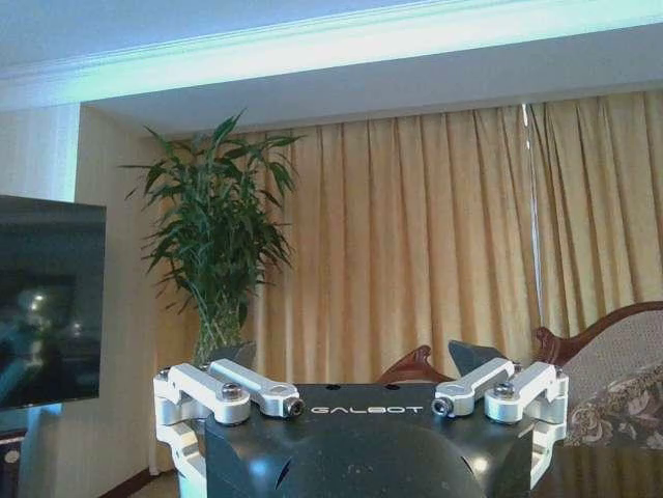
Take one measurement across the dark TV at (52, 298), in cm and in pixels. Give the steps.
Physical span: about 93.1 cm
Edge pixels: (52, 201), (52, 403)
Apparent span = 403 - 201 = 202 px
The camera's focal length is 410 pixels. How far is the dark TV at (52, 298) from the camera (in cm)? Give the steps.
Distance = focal length * physical span / apparent span = 410 * 93.1 / 202 = 189.0 cm
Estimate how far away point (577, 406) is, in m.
1.668
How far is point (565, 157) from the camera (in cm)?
251.1
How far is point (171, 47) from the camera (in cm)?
213.1
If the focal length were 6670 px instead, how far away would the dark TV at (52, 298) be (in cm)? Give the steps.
Distance = focal length * physical span / apparent span = 6670 * 93.1 / 202 = 3074.1 cm
